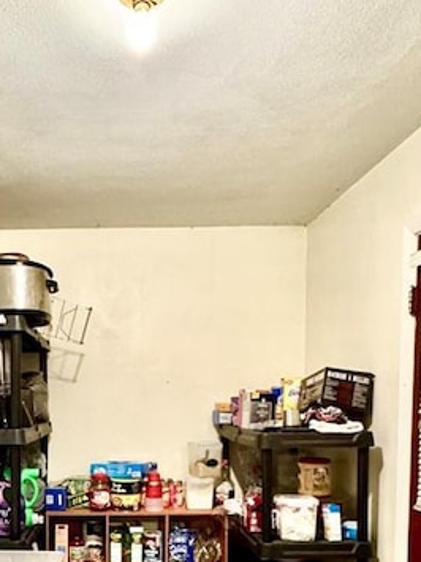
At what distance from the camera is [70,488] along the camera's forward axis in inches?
98.3

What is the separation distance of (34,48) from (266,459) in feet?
5.18

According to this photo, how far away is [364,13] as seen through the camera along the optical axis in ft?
5.27

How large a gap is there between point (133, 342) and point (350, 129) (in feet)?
4.62

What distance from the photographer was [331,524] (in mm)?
2050

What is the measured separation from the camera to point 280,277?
3.14 m

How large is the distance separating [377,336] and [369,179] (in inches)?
26.0

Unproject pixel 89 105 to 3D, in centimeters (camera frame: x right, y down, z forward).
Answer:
(-41, -53, 186)

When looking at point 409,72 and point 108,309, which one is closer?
point 409,72

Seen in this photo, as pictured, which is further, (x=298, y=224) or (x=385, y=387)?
(x=298, y=224)

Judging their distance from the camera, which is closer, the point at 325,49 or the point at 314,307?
the point at 325,49

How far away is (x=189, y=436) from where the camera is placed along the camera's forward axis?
2.85 metres

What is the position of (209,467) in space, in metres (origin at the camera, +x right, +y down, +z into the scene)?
(0.00, 1.02, 2.77)

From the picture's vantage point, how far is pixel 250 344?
3.03 metres

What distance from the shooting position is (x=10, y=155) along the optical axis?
84.0 inches

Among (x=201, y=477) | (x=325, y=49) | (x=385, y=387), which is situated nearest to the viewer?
(x=325, y=49)

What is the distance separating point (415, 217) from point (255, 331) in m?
1.14

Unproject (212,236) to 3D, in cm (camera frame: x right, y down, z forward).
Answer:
(-2, -20, 313)

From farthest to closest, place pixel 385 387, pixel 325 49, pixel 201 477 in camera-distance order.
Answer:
pixel 201 477
pixel 385 387
pixel 325 49

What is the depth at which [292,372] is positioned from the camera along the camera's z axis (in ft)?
9.93

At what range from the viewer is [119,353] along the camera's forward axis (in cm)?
289

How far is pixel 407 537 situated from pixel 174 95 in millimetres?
1686

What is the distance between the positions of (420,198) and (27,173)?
4.86 feet
